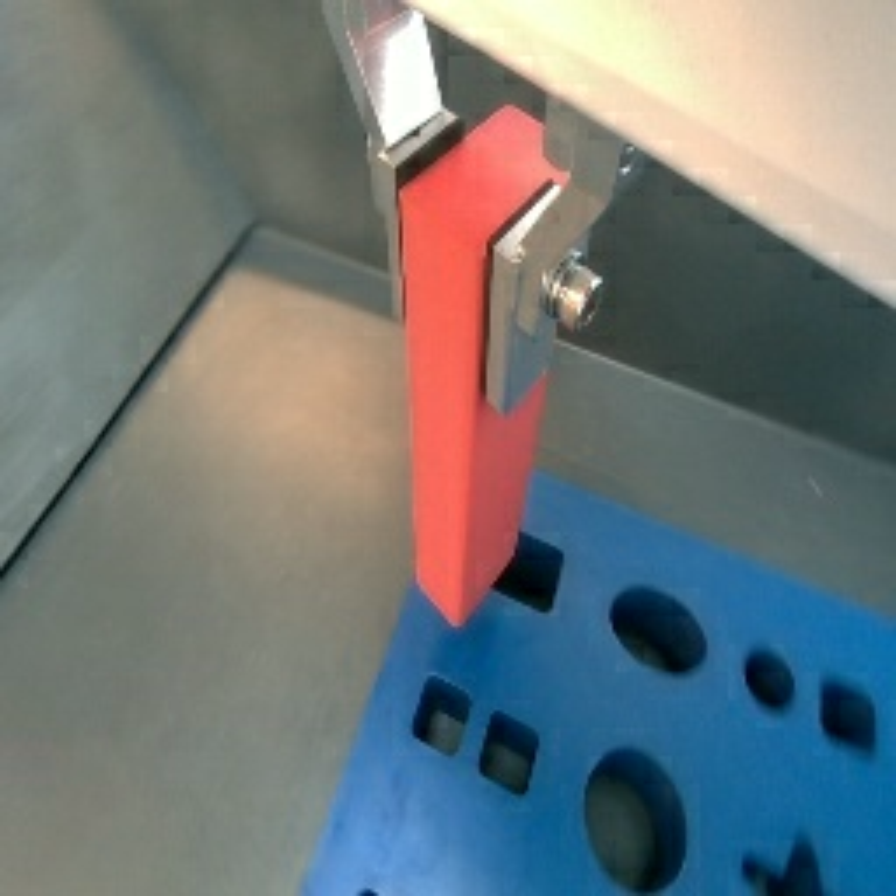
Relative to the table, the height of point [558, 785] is 5.0 cm.
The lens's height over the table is 30.9 cm.
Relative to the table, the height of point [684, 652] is 2.6 cm.
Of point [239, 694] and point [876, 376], point [239, 694] is lower.
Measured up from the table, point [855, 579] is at 0.0 cm.
